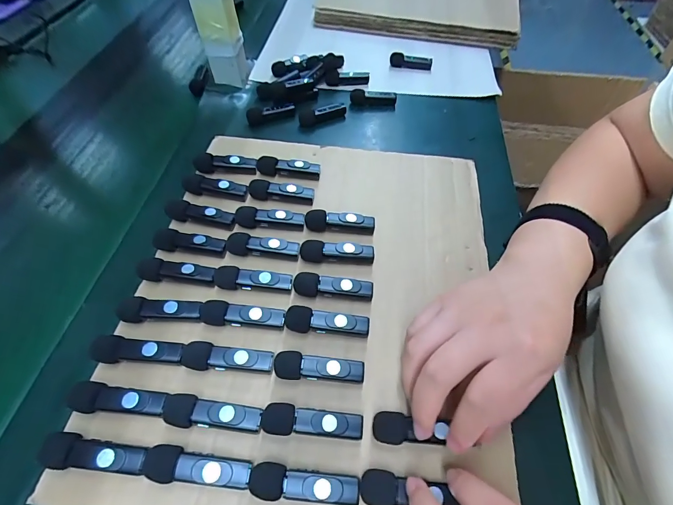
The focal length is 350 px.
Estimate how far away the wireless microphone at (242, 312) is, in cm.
27.2
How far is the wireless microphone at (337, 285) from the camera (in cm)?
28.9
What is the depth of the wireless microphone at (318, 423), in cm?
23.2
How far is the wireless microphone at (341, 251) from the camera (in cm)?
30.7
